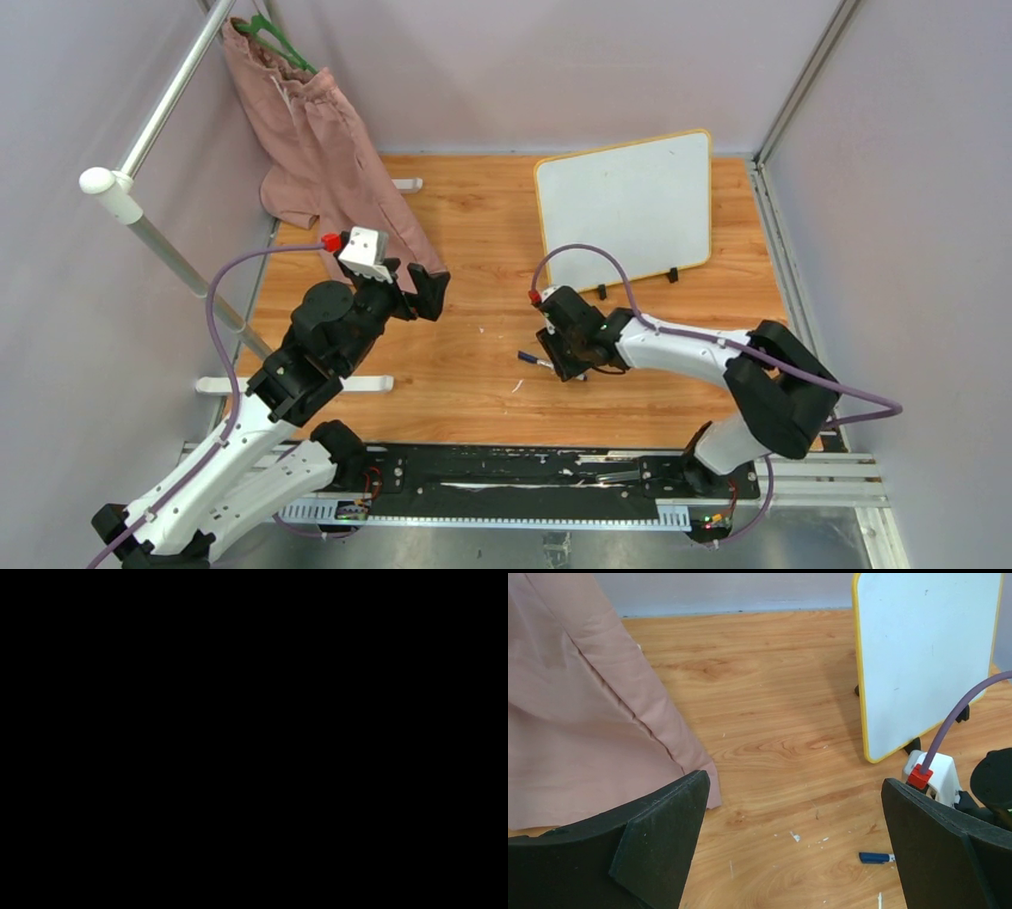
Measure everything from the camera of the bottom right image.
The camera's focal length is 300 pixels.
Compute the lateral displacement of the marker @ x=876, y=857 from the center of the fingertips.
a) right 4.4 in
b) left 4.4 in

a) right 4.4 in

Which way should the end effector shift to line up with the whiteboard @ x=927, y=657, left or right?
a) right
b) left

a) right

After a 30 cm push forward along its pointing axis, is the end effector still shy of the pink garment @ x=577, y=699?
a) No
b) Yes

a) No

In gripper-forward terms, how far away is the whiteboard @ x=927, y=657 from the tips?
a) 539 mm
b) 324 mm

b) 324 mm

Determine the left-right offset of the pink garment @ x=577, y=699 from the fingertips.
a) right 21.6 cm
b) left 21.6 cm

b) left 21.6 cm

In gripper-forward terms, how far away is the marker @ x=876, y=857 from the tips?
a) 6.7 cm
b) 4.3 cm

a) 6.7 cm

